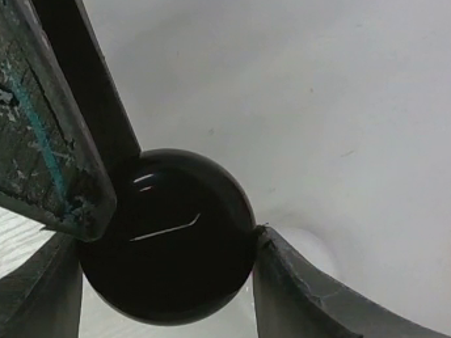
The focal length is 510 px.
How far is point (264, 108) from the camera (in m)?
0.271
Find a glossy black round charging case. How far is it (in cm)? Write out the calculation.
Location: (168, 236)
Edge pixels: (134, 319), (214, 164)
Size in pixels = sqrt((214 - 134)**2 + (319 - 164)**2) = 174 px
True size ~ 4.6 cm
Depth = focal length * true size / size in pixels = 510 * 4.6 / 174 = 13.5 cm
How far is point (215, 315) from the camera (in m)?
0.250
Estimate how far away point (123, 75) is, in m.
0.279
